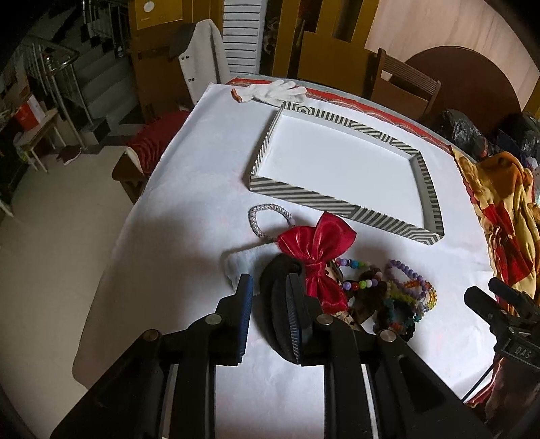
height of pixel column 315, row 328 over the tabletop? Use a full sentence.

Relative to the tabletop, the height of pixel column 315, row 328 is 16 cm.

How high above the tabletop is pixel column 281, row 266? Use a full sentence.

Measured up from the tabletop, pixel column 281, row 266 is at 7 cm.

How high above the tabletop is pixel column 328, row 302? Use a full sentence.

Measured up from the tabletop, pixel column 328, row 302 is at 4 cm.

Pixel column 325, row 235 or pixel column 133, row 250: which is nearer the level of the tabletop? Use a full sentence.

Of pixel column 325, row 235 and pixel column 133, row 250, pixel column 133, row 250 is lower.

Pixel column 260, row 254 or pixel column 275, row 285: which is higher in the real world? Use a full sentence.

Of pixel column 260, row 254 and pixel column 275, row 285, pixel column 275, row 285 is higher.

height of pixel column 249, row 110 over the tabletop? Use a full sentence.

Measured up from the tabletop, pixel column 249, row 110 is at 0 cm.

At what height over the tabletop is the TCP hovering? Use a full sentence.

The tool tip's height over the tabletop is 11 cm.

